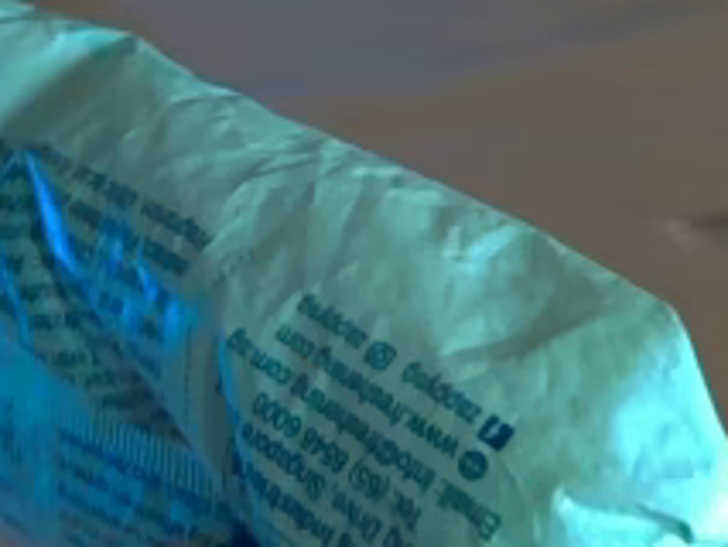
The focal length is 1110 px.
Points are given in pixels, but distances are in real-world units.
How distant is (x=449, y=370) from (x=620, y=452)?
0.041 feet

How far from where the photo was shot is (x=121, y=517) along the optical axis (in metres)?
0.101

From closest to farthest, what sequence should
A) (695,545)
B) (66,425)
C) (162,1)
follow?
(695,545) < (66,425) < (162,1)

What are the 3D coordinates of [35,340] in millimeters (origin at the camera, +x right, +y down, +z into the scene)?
(-28, 6, 98)

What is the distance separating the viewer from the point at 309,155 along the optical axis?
89 mm

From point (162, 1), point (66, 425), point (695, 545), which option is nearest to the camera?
point (695, 545)

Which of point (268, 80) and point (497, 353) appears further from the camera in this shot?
point (268, 80)

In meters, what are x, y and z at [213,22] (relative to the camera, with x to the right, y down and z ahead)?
(-0.029, -0.050, 0.216)

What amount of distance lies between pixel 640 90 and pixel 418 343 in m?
0.136

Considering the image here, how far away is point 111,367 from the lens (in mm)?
94

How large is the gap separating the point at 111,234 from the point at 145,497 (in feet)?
0.079

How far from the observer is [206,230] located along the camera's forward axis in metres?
0.085

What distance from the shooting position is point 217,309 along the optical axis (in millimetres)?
83

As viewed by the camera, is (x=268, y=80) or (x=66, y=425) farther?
(x=268, y=80)

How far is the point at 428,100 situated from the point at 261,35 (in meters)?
0.035

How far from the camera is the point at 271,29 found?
213 millimetres

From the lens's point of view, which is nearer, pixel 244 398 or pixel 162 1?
pixel 244 398

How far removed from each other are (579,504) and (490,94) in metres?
0.144

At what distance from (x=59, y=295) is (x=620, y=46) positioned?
0.432ft

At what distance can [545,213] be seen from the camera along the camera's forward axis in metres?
0.216

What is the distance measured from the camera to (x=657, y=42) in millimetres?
193

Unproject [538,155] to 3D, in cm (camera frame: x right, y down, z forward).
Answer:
(3.4, -2.3, 21.1)

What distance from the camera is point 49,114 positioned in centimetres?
9.4
